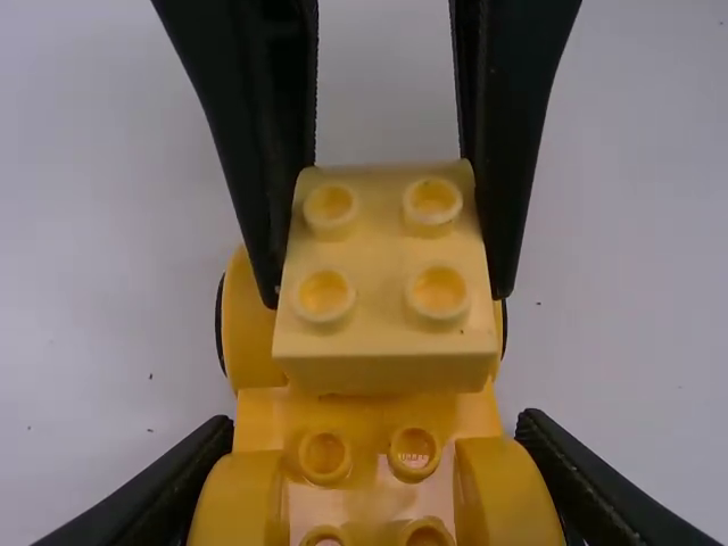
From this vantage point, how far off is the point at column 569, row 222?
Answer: 5.4 in
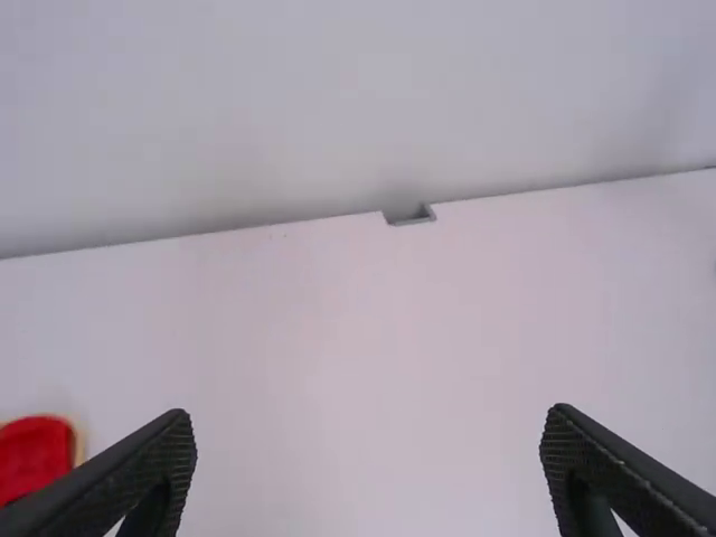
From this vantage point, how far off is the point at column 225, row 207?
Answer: 19.9 in
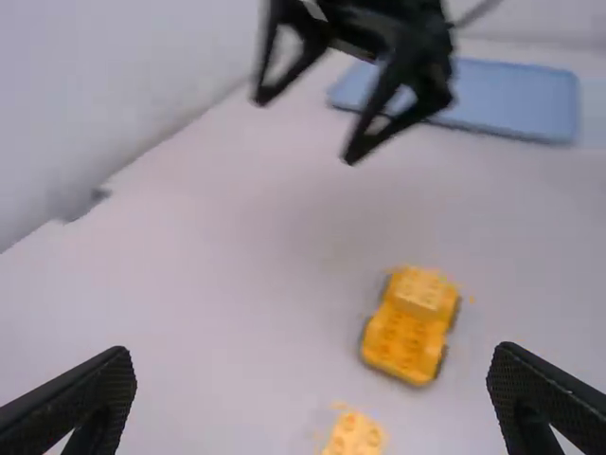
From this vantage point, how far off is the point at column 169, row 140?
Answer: 22.1 in
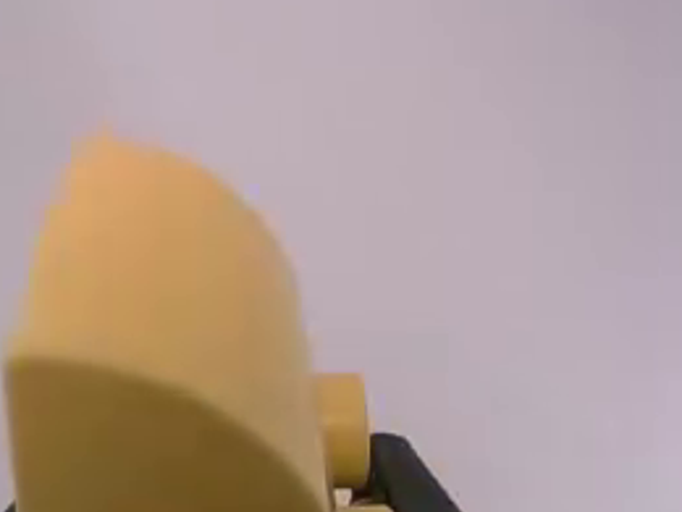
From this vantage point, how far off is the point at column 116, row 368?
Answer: 2.5 in
